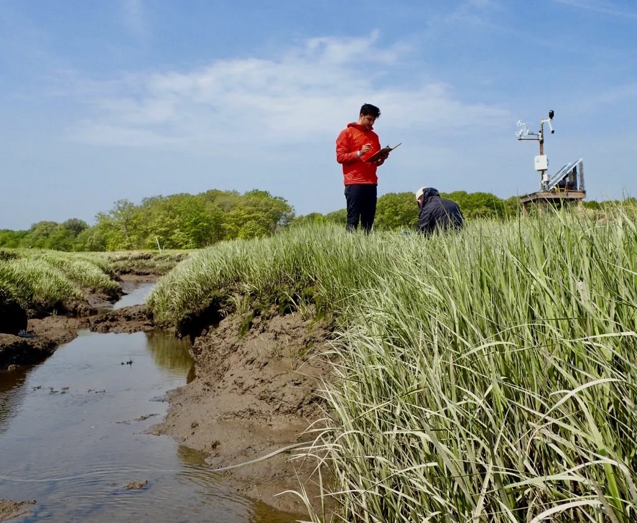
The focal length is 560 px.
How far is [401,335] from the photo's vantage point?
136 inches

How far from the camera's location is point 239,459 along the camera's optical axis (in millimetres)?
4172

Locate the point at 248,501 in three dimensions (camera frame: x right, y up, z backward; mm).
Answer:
(-448, -1538, -3592)

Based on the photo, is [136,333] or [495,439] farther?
[136,333]

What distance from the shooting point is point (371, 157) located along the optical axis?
24.8 feet

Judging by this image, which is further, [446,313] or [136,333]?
[136,333]

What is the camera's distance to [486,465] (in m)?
1.88

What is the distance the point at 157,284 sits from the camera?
11789 millimetres

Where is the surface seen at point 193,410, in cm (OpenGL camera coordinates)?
(-119, -142, -532)

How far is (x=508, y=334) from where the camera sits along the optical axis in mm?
2434

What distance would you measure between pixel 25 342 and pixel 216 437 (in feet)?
16.0

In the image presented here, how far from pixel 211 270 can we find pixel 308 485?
488 centimetres

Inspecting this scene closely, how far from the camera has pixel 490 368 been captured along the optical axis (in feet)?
7.11

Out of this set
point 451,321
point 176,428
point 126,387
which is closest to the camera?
point 451,321

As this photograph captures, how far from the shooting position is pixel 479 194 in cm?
5172

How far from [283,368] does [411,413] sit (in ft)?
9.01

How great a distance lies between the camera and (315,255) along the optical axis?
20.0 ft

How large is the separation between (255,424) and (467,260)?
95.2 inches

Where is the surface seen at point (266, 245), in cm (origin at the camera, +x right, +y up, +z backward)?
(-69, 21, -745)

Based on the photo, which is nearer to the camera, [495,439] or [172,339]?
[495,439]

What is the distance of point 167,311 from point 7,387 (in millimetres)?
3583

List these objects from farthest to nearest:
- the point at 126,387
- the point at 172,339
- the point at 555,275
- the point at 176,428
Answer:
the point at 172,339, the point at 126,387, the point at 176,428, the point at 555,275

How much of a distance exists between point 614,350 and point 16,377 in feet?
24.1
